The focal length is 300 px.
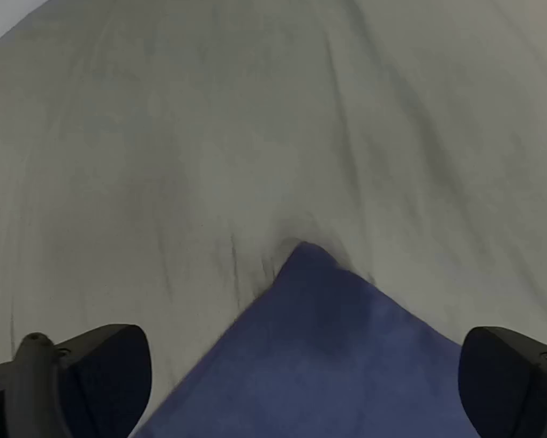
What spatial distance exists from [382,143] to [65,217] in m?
0.241

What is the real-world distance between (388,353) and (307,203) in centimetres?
9.5

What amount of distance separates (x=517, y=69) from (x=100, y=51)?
1.419 feet

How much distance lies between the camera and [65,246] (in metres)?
0.198

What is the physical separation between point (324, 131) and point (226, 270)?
108 mm

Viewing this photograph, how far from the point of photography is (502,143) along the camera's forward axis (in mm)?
167

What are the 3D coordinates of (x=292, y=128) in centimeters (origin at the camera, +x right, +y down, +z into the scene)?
(1.2, -6.0, 19.7)

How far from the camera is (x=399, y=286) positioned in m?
0.152

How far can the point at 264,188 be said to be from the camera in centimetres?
18.5

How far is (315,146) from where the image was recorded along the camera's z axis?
0.622ft

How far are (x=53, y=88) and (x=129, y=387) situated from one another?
352 mm

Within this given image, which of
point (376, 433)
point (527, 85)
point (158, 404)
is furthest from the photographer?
point (527, 85)

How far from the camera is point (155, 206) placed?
195 mm

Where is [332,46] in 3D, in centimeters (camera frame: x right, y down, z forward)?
(4.7, -14.1, 22.0)

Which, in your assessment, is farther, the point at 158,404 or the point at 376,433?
the point at 158,404

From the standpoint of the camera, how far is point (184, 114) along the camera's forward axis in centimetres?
21.8

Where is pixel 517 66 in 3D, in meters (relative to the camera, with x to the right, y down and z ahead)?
(0.216, -0.132, 0.187)

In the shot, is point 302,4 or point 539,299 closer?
point 539,299

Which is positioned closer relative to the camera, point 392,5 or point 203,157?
point 203,157

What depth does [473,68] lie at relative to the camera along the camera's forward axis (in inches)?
7.58

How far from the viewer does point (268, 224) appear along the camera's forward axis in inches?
6.97

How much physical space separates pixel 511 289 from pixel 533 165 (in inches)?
3.65

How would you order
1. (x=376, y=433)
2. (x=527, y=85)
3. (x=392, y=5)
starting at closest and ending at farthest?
(x=376, y=433) → (x=527, y=85) → (x=392, y=5)
